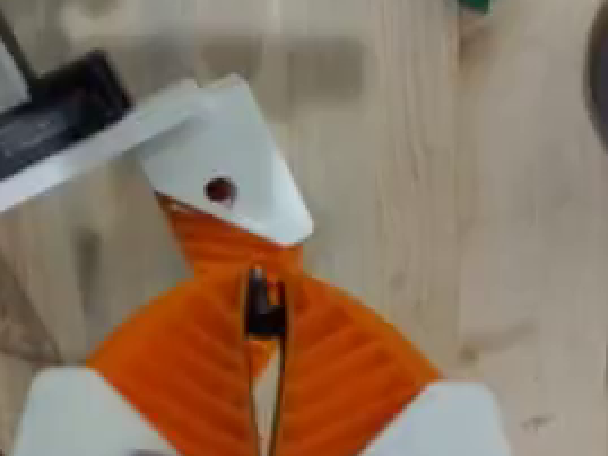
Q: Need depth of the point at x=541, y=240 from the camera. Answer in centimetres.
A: 47.5
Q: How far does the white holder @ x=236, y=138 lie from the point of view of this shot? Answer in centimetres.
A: 25.0
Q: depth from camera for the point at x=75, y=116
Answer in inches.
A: 9.0
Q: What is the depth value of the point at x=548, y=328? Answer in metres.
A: 0.487
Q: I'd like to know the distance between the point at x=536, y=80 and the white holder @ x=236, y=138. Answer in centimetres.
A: 25.6
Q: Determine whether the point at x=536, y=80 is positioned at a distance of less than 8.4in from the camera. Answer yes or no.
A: No
